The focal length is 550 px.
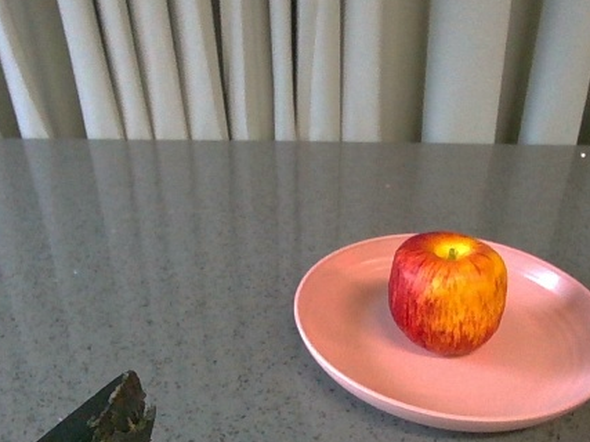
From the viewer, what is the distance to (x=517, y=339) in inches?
13.51

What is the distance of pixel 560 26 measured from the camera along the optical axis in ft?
2.168

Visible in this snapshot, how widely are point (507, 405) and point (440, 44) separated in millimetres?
509

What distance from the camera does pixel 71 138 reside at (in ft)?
2.562

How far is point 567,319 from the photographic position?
34.4cm

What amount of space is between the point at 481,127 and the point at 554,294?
0.399 metres

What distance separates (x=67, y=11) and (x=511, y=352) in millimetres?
635

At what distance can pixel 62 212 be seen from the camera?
0.553m

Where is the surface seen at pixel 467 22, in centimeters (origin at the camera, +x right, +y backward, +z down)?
(20.4, -66.0, -23.3)

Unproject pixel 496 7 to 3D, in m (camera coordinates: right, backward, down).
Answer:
(0.236, -0.652, -0.248)

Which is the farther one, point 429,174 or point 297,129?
point 297,129

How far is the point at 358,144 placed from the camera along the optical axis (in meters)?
0.742

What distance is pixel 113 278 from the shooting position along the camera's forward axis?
0.432 meters

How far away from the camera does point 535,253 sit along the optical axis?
46.4cm

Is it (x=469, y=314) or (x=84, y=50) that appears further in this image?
(x=84, y=50)

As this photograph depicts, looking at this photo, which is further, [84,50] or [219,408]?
[84,50]

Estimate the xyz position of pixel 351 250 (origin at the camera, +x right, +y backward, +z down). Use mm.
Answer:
(42, -408, 22)

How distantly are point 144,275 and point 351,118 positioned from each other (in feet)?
1.275

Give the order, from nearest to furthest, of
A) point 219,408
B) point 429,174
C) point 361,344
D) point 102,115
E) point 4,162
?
point 219,408, point 361,344, point 429,174, point 4,162, point 102,115

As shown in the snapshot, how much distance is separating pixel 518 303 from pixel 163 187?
1.278 feet

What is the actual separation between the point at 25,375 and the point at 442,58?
58.0 centimetres

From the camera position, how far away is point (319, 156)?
697 millimetres

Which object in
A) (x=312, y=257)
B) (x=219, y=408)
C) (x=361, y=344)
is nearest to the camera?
(x=219, y=408)
